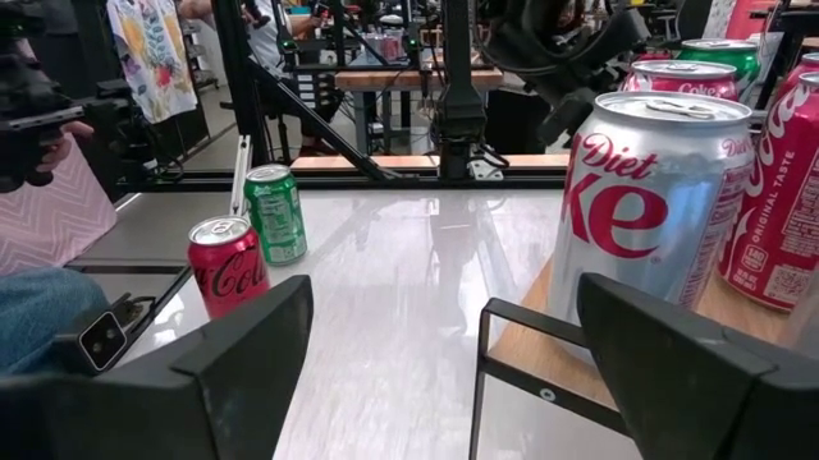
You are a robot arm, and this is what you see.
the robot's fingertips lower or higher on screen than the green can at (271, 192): lower
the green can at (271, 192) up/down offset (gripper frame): 7.8 cm down
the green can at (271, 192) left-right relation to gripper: left
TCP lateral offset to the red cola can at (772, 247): 18.9 cm to the right
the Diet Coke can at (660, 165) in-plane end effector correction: 7.8 cm to the right, 2.7 cm up
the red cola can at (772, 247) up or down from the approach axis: down
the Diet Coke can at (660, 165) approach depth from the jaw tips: 5.0 cm
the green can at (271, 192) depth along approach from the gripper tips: 40.1 cm
